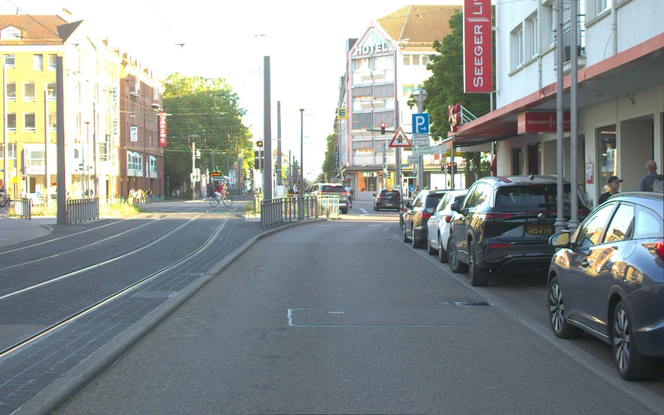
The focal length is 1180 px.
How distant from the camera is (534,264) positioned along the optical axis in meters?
17.0

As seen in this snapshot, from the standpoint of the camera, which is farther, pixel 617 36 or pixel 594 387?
pixel 617 36

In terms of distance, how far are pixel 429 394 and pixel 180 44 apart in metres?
26.9

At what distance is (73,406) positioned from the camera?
26.8 ft

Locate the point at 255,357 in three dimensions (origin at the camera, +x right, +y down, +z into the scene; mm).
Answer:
(-672, 1382, 10718)

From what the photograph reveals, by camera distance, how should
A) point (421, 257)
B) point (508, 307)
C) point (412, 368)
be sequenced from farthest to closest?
point (421, 257) > point (508, 307) > point (412, 368)

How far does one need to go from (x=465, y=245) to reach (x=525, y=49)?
21.6m

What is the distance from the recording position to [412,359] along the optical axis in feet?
35.0

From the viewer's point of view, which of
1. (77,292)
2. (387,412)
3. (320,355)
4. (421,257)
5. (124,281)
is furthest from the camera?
(421,257)

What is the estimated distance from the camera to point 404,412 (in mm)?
8147

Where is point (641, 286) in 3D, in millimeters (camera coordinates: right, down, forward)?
(2310, 615, 8796)

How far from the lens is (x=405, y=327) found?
13.0m

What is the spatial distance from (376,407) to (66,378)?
7.91 feet

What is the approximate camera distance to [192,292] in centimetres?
1642

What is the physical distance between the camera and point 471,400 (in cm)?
871

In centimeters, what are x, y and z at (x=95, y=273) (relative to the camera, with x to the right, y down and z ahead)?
(-399, 119, 2016)

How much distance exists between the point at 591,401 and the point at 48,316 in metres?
7.00

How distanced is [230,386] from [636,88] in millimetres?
16477

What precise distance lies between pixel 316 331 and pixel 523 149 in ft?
95.3

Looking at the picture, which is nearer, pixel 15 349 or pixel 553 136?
pixel 15 349

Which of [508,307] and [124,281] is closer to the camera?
[508,307]

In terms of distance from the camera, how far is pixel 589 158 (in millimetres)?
31742

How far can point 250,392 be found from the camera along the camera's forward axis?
891cm
